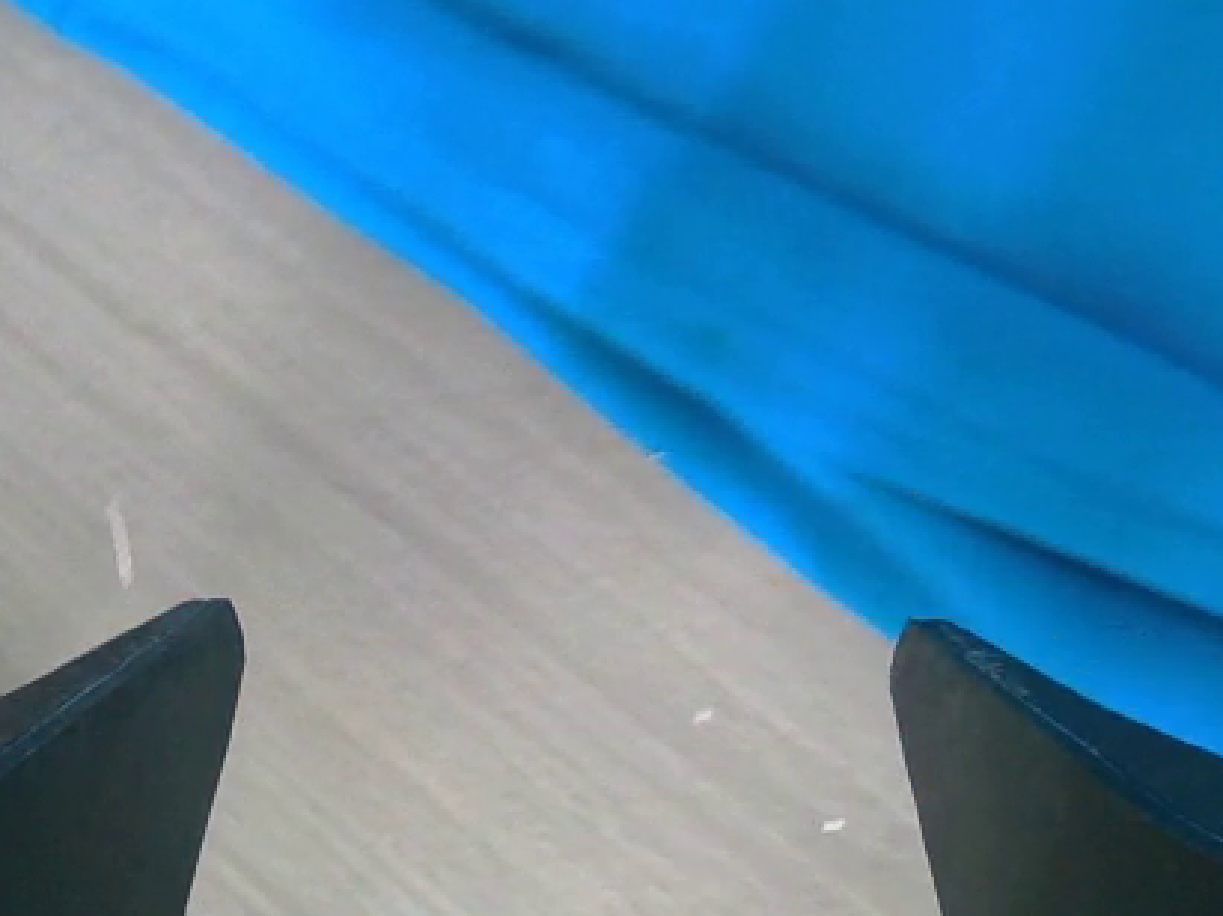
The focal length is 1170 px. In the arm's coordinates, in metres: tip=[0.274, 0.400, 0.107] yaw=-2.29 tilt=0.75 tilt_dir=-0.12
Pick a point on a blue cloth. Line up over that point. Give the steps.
Blue cloth: pixel (1010, 171)
Spot straight below the gripper: (773, 486)
Error right in the image ≈ 0.037 m
Error up in the image ≈ 0.058 m
Image right, in the arm's axes = (cos(yaw), sin(yaw)) = (cos(-2.29), sin(-2.29)) = (-0.659, -0.752)
Image up, in the arm's axes = (-sin(yaw), cos(yaw)) = (0.752, -0.659)
Move = error right × image right + error up × image up = 0.037 × (-0.659, -0.752) + 0.058 × (0.752, -0.659) = (0.019, -0.066) m
New position = tip + move = (0.274, 0.400) + (0.019, -0.066) = (0.293, 0.334) m
Distance to move = √(0.019² + (-0.066)²) = 0.069 m
Lined up to begin with (within 0.02 m)? 0.069 ≥ 0.02, so no
